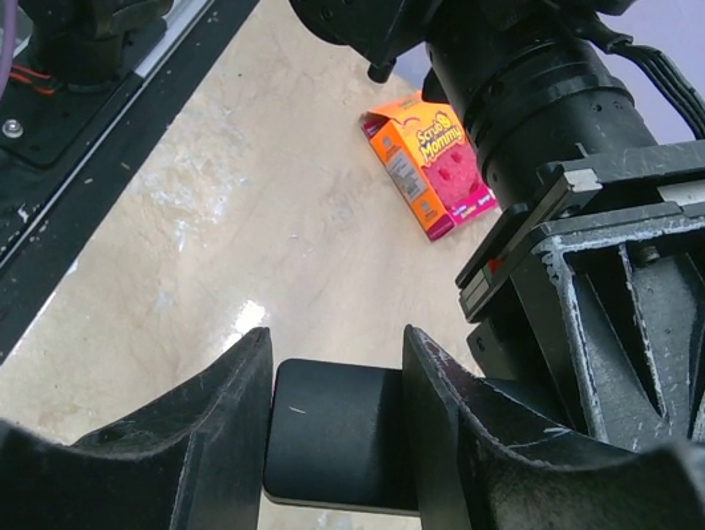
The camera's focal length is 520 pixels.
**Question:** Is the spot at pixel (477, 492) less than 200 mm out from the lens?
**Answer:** yes

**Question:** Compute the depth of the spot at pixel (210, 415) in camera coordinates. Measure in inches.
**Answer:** around 3.3 in

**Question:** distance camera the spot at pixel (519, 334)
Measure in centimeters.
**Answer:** around 17.2 cm

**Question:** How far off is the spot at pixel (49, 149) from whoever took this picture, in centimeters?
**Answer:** around 39.2 cm

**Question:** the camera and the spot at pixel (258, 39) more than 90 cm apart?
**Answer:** no

